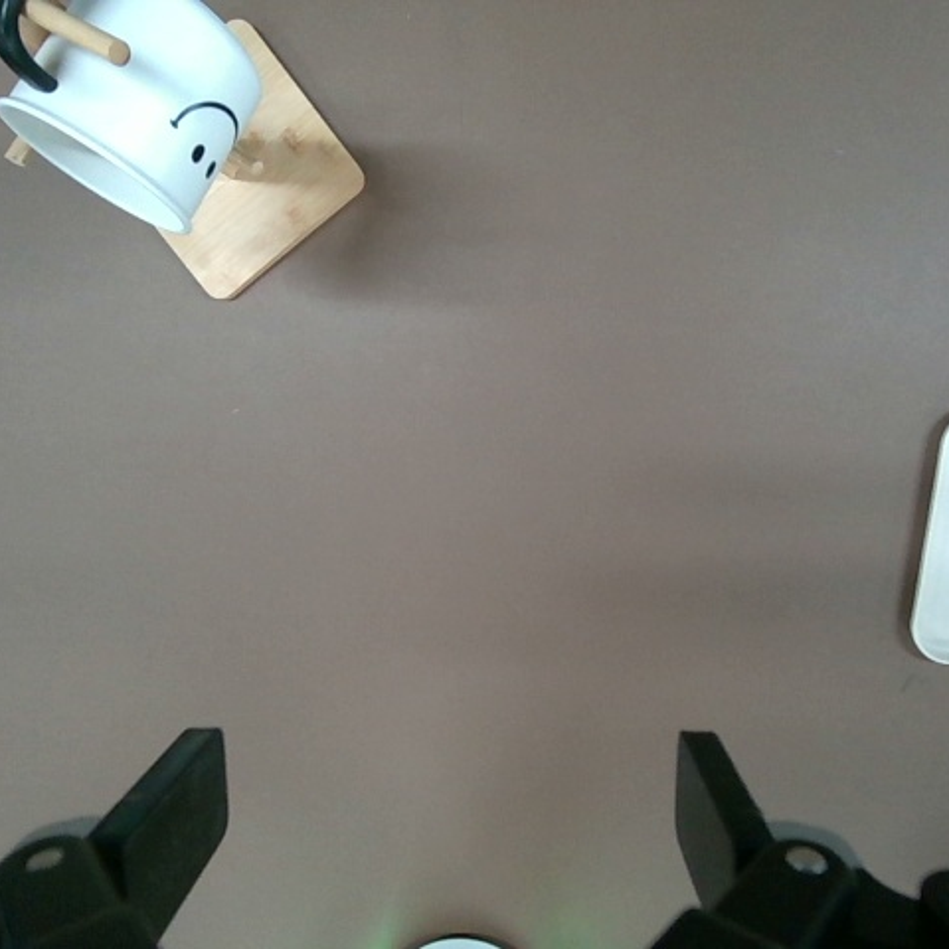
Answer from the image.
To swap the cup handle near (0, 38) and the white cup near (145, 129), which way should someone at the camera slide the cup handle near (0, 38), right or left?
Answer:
Right.
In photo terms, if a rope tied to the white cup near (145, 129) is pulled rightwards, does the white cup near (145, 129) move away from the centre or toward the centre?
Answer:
Toward the centre.
